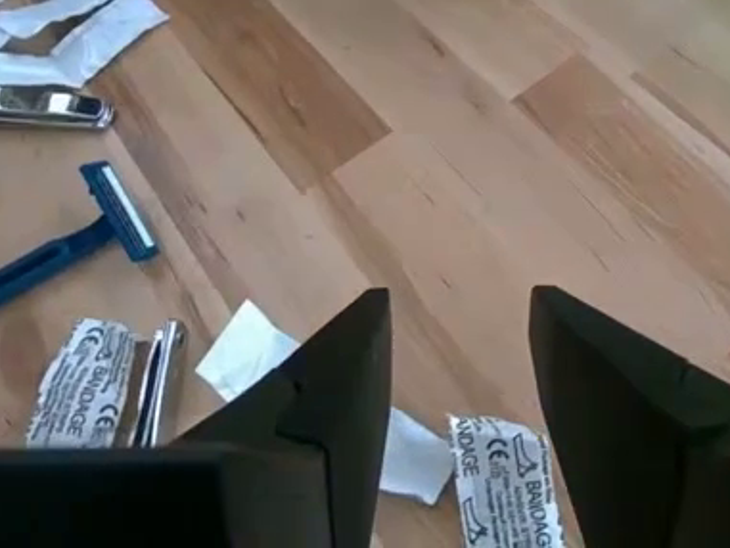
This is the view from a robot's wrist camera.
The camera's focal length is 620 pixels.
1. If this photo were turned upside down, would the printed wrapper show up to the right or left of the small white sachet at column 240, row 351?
left
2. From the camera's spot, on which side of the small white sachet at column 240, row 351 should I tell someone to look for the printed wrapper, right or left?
right
